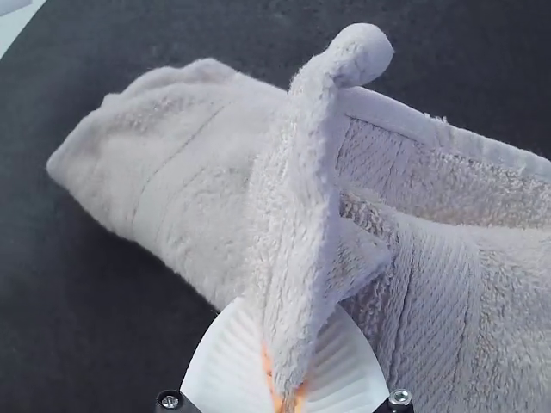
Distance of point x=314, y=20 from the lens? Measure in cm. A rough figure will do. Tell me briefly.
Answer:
Measured from the camera, point x=314, y=20 is 27 cm away.
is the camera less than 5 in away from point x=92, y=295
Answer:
No.
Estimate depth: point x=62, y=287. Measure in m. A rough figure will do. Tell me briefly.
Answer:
The z-distance from the camera to point x=62, y=287 is 0.26 m.
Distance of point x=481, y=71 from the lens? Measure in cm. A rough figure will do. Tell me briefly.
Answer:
Along the camera's viewing axis, point x=481, y=71 is 22 cm out.
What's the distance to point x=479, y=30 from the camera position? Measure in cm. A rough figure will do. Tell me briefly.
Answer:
The camera is separated from point x=479, y=30 by 23 cm.
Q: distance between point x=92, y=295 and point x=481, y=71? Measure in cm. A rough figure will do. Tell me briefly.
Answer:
Going straight from point x=92, y=295 to point x=481, y=71 covers 25 cm.
